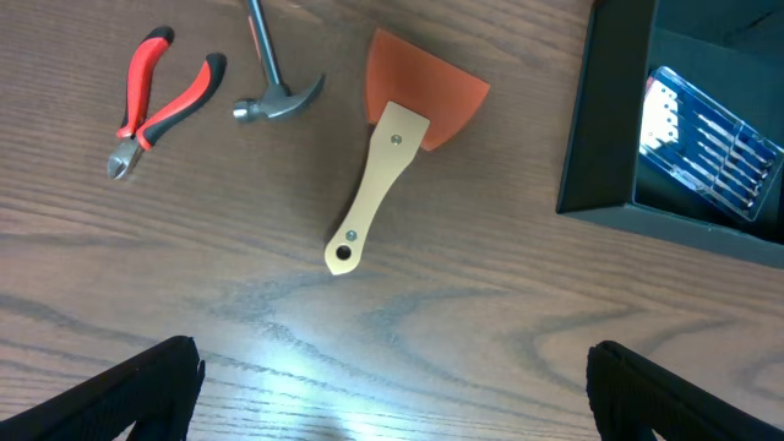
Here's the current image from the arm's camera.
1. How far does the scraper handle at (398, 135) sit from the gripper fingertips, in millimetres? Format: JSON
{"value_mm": 211}
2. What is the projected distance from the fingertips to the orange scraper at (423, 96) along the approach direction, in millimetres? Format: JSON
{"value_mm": 236}
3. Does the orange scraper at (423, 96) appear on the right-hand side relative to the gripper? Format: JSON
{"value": true}
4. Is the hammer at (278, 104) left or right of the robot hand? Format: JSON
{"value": "left"}
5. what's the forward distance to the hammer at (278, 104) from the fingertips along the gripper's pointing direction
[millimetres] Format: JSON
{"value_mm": 215}
